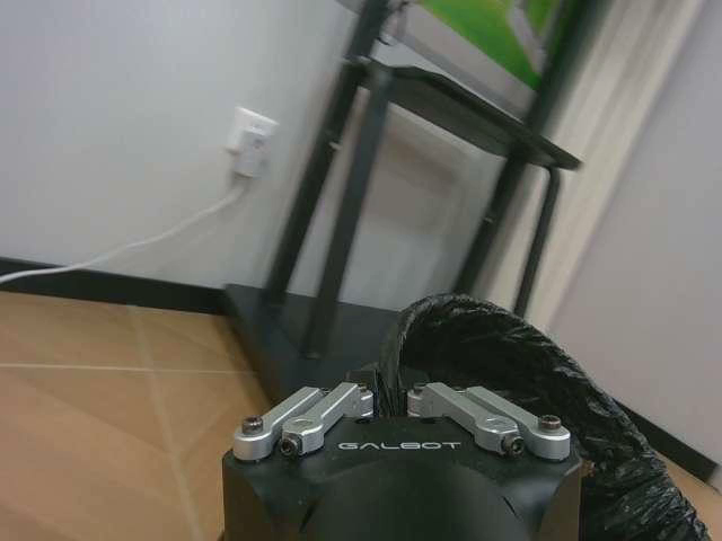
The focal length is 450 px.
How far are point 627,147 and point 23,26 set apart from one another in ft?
4.73

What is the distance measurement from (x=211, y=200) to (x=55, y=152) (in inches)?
10.38

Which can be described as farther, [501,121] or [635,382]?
[635,382]

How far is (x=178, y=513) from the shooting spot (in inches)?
19.07

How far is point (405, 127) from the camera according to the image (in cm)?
106.2

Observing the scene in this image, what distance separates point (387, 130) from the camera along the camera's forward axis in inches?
40.79

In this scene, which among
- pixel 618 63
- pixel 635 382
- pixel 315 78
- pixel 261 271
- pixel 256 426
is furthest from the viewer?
pixel 635 382

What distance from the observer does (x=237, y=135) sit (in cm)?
85.6

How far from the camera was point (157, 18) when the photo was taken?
728mm

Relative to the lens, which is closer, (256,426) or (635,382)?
(256,426)

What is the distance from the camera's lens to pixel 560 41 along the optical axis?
1082 millimetres

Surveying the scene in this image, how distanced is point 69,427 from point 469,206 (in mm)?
1064

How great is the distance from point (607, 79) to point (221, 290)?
3.635 feet

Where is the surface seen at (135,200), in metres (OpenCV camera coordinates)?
(-0.417, -0.143, 0.817)

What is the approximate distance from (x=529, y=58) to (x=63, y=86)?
1.07 m

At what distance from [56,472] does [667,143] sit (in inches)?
62.18

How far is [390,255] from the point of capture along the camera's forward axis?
1192mm

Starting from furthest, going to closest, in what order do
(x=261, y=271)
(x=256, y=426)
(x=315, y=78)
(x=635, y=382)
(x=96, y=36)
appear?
(x=635, y=382), (x=261, y=271), (x=315, y=78), (x=96, y=36), (x=256, y=426)

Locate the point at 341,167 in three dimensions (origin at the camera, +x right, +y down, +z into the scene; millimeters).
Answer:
(-48, -248, 1005)

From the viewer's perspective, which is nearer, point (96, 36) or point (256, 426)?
point (256, 426)

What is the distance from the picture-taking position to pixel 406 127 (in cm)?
106.2

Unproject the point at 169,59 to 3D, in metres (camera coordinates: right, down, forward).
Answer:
(-0.330, -0.375, 0.758)

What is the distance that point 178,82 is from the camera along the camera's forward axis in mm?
779
